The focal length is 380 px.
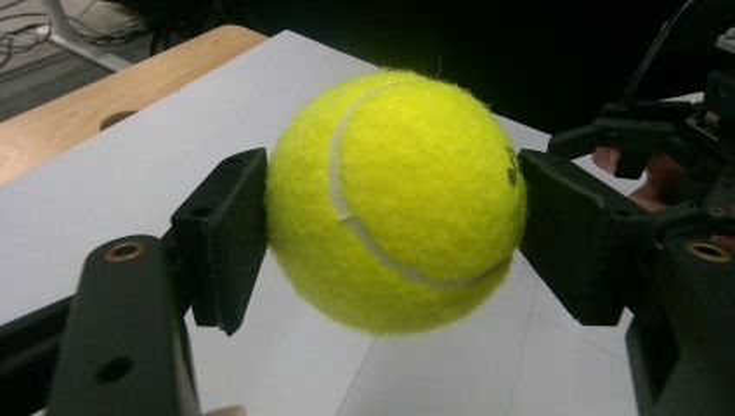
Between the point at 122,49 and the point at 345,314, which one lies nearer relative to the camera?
the point at 345,314

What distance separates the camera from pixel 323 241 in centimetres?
7.0

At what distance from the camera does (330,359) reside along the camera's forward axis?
23.5cm

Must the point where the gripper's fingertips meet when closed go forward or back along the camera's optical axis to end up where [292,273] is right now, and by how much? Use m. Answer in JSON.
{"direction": "back", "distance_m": 0.026}

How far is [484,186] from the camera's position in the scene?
69 mm

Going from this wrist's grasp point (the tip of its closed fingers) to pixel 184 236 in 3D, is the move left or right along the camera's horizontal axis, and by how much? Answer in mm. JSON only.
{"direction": "left", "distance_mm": 39}

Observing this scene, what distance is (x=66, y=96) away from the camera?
393 mm

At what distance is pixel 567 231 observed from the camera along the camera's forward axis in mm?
82

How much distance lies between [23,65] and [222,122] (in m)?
1.676

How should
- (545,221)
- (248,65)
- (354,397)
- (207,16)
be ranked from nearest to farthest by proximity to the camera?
(545,221)
(354,397)
(248,65)
(207,16)

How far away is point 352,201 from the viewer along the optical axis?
0.066 metres

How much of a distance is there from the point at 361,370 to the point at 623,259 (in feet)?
0.632

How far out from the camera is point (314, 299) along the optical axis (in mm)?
81

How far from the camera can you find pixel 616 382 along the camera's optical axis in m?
0.254

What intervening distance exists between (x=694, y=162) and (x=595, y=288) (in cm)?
24.5

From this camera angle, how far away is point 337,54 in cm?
50.2

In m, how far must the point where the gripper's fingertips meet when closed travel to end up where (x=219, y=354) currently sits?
0.178

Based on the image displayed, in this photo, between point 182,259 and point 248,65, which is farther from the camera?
point 248,65

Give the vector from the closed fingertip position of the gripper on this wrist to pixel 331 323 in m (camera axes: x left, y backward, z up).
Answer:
(0.028, -0.144, -0.082)

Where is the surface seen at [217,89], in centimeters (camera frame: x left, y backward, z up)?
(16.2, -40.7, 12.9)

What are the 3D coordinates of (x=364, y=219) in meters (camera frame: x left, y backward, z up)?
(0.000, -0.066, -0.002)

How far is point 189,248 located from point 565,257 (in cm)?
7.9

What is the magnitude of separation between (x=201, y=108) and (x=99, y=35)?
1.752 meters

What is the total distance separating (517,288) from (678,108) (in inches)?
6.73

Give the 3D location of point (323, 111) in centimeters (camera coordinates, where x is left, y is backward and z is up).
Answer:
(0.9, -7.4, 1.9)

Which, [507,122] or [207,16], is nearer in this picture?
[507,122]

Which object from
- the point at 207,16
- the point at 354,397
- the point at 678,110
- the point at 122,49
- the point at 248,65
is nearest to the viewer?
the point at 354,397
